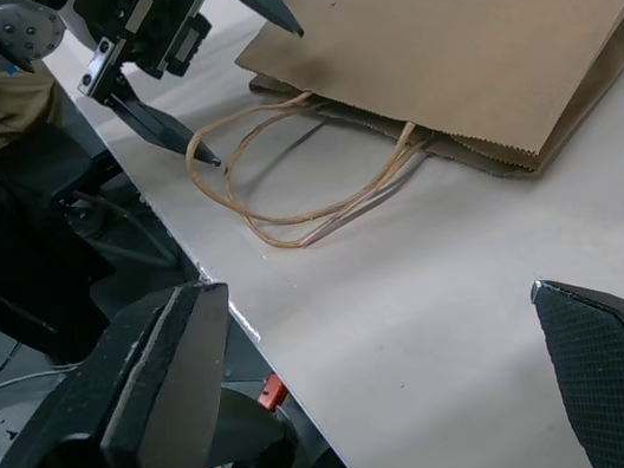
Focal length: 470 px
(1) Checking: how far is the surface at column 422, row 95 from my camera right now?
Solution: 0.231 m or so.
(2) Checking: how far is the surface at column 488, row 188 from my camera right now?
Solution: 0.220 m or so.
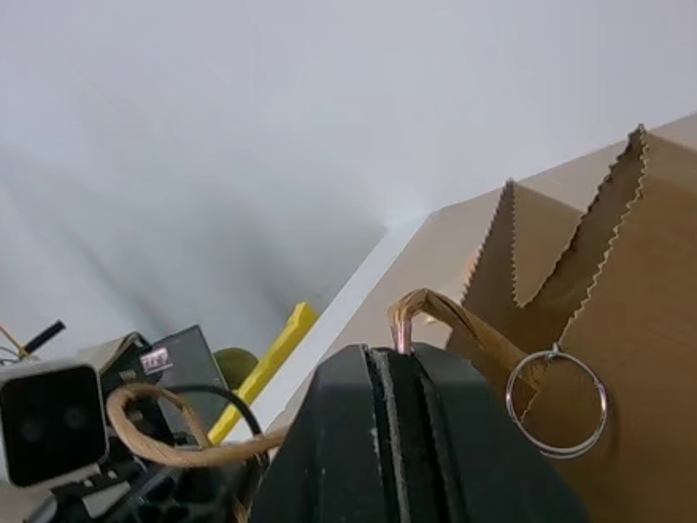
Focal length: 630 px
(3) Checking: how far is the surface at column 513, row 426 from my camera right now?
Solution: 0.070 m or so.
(4) Checking: how far is the surface at column 277, row 142 from my camera right now?
Solution: 1.007 m or so.
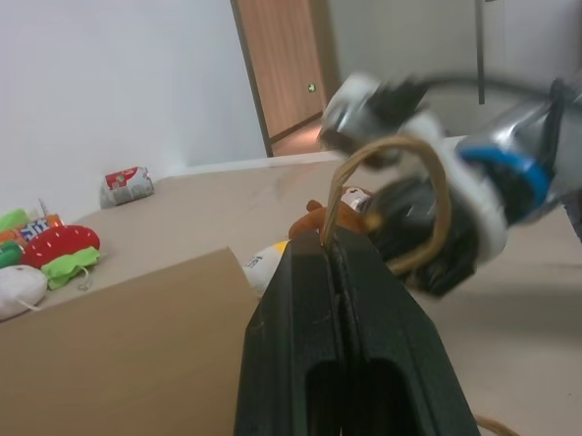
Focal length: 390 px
(5) Checking: how far is the surface at column 316, row 277 from my camera right now?
Solution: 0.071 m or so.
(6) Checking: how far is the surface at column 550, row 373 from my camera right now?
Solution: 0.204 m or so.
